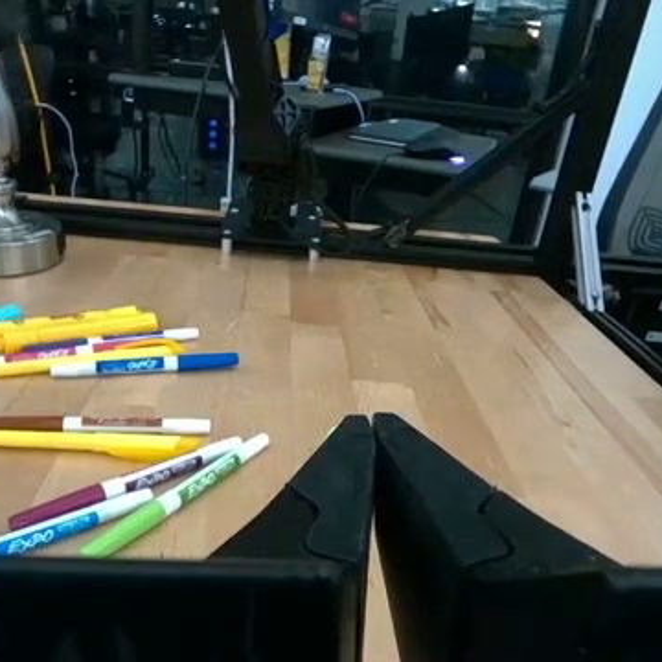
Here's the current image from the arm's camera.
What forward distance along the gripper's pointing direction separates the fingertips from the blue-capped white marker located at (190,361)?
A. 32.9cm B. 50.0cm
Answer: A
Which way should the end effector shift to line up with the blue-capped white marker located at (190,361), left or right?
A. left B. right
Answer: A
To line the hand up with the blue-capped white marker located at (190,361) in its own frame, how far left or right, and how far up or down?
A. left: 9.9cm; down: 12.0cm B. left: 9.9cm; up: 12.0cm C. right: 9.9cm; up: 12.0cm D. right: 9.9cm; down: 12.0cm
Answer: A
